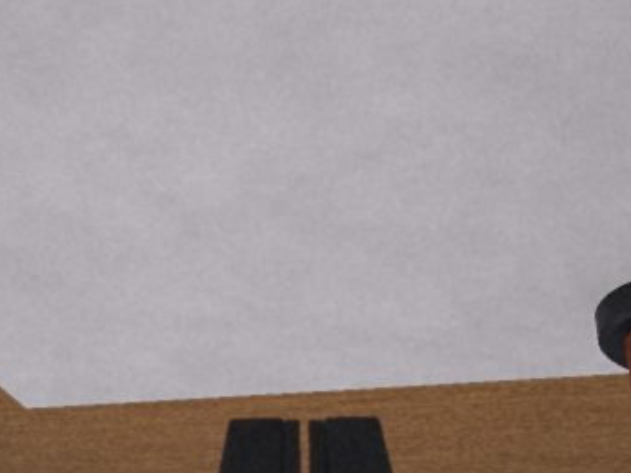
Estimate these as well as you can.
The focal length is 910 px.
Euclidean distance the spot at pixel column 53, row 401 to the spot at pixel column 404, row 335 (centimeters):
31.2
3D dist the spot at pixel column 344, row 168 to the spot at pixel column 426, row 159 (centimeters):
4.2
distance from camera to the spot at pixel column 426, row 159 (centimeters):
45.8
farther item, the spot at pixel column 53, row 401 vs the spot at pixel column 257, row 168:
spot at pixel column 53, row 401
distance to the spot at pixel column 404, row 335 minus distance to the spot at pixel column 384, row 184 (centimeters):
12.8
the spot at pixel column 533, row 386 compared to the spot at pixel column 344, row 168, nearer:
spot at pixel column 344, row 168
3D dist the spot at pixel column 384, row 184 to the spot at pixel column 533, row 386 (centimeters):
184.0
